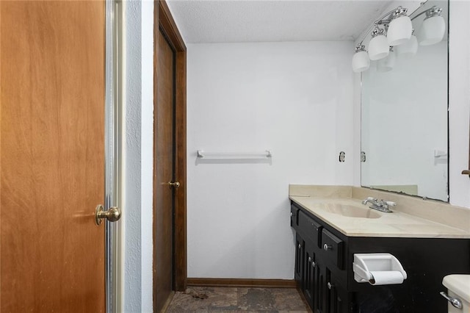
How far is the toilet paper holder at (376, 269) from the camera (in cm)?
104.6
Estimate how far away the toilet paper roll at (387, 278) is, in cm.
96.0
